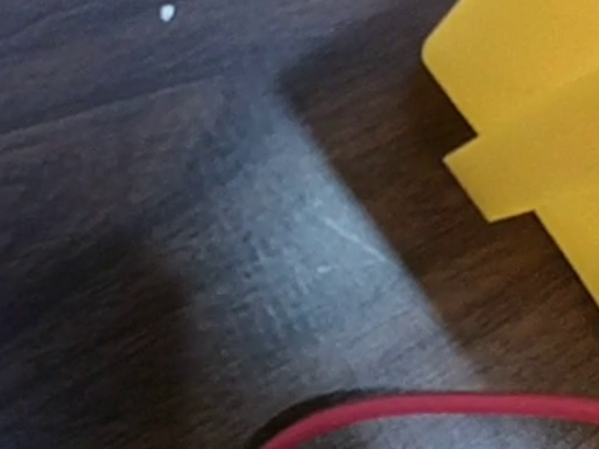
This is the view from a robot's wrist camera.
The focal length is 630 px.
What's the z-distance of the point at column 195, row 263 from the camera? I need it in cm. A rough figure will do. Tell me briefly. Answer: I'd say 11 cm.
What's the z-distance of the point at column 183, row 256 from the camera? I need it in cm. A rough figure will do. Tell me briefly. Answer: I'd say 11 cm.
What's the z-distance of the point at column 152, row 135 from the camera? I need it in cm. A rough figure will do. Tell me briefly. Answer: I'd say 11 cm.
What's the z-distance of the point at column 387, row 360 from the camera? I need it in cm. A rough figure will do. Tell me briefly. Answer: I'd say 11 cm.
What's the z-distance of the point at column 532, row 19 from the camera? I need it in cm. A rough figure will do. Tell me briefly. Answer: I'd say 8 cm.
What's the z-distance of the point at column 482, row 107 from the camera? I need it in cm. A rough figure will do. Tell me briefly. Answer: I'd say 10 cm.
